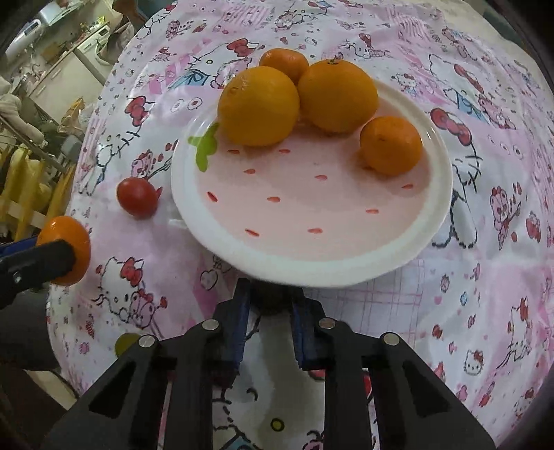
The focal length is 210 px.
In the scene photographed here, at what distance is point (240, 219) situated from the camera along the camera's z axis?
133 millimetres

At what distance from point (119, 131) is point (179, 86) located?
85 mm

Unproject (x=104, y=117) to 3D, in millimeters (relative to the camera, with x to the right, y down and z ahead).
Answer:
(-281, -194, 247)

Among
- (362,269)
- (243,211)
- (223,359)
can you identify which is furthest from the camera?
(243,211)

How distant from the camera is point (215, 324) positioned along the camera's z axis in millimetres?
78

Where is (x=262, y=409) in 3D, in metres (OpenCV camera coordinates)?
(-0.003, 0.105, 0.093)

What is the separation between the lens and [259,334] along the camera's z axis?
0.382 ft

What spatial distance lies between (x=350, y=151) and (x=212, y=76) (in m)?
0.177

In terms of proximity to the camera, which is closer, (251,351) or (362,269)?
(362,269)

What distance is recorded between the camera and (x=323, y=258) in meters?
0.107

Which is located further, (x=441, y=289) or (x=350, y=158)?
(x=350, y=158)

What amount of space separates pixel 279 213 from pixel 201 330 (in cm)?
8.7

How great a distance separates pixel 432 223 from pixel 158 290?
0.178m

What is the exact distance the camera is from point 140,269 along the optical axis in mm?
140

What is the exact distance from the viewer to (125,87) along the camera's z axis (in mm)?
251

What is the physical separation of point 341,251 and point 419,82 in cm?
21.0

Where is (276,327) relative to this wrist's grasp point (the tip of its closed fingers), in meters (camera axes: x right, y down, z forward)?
(0.003, 0.020, -0.014)

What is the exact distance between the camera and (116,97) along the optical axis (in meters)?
0.248

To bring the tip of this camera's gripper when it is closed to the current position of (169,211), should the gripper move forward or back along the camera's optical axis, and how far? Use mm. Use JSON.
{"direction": "forward", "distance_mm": 23}

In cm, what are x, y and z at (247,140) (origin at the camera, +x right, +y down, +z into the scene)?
(-1.5, -6.3, 14.0)

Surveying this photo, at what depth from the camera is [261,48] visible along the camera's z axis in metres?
0.193

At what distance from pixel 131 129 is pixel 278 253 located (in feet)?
0.683

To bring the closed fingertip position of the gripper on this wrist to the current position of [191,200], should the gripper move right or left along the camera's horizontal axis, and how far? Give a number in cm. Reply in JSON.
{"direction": "left", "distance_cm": 4.9}

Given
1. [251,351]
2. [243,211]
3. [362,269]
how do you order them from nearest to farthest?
[362,269] → [251,351] → [243,211]

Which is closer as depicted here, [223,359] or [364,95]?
[223,359]

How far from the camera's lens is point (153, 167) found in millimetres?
168

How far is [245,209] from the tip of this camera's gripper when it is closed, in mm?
54
